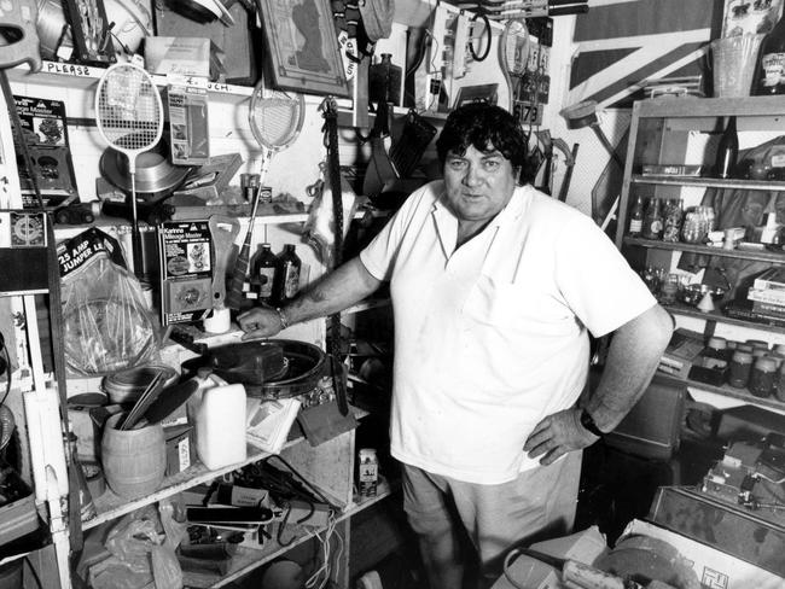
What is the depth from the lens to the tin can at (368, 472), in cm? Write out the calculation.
Edge pixels: (368, 448), (368, 497)
Real size parallel to the image plane ≈ 21.5 cm
Size in the image = 497 - 448 = 49 px
Focal length ≈ 580 px
Depth = focal length × real size / size in the image = 580 × 21.5 / 49 = 254.5 cm
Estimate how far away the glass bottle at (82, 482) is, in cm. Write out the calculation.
Edge pixels: (68, 433), (92, 518)
Real size parallel to the image plane ≈ 25.8 cm
Size in the image = √((92 - 68)² + (518 - 433)²) = 88 px
Depth = focal length × real size / size in the image = 580 × 25.8 / 88 = 170.0 cm
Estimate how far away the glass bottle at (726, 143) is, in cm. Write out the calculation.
Edge pixels: (731, 116), (724, 178)
Real size parallel to the image plane ≈ 36.4 cm
Size in the image = √((731 - 724)² + (178 - 116)²) = 62 px
Depth = focal length × real size / size in the image = 580 × 36.4 / 62 = 340.5 cm
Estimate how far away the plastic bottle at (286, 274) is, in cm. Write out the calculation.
Edge pixels: (291, 244), (283, 304)
Real size parallel to the image plane ≈ 23.7 cm
Size in the image = √((291 - 283)² + (304 - 244)²) = 61 px
Depth = focal length × real size / size in the image = 580 × 23.7 / 61 = 225.3 cm
